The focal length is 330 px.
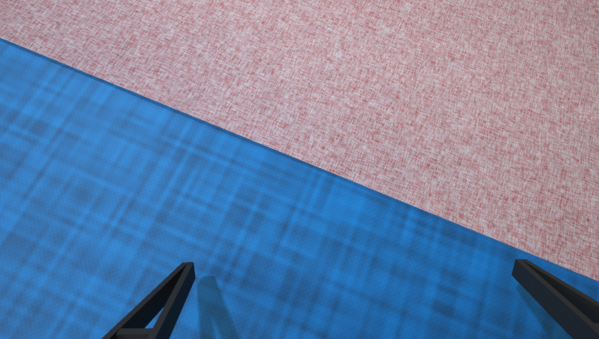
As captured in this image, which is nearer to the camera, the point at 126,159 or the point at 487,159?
the point at 126,159

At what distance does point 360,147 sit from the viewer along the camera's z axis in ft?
2.694

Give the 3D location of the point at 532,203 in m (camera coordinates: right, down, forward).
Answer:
(0.561, 0.081, 0.799)

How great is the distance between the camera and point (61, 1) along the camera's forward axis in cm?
90.9

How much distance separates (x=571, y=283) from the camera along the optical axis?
0.366 ft

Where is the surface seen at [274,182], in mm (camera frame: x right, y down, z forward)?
(-9, 5, 117)

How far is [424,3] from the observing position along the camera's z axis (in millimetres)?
965

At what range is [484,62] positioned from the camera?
2.997 feet

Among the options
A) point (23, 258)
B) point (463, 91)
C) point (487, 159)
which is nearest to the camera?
point (23, 258)

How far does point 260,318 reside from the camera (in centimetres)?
10.4

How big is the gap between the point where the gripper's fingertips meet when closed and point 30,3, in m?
1.196

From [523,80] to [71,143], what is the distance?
3.503 ft

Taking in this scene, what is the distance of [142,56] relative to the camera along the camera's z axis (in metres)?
0.869

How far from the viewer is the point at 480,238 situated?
11.5 cm

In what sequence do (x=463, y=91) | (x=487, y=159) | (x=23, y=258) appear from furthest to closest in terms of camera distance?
(x=463, y=91) → (x=487, y=159) → (x=23, y=258)

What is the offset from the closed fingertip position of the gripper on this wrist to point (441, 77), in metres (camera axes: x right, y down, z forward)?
(0.366, -0.278, 0.791)

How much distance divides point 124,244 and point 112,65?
910 millimetres

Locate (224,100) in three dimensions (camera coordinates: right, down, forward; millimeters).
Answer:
(-191, -175, 842)

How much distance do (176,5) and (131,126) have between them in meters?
0.957

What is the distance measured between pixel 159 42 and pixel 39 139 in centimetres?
87.9

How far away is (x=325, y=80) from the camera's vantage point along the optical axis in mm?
873

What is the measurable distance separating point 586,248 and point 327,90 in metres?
0.718

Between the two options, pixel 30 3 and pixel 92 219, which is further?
pixel 30 3

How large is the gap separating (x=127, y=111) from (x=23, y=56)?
0.048 meters

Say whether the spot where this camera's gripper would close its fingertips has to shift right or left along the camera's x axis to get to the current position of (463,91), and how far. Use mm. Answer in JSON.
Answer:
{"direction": "right", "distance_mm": 420}
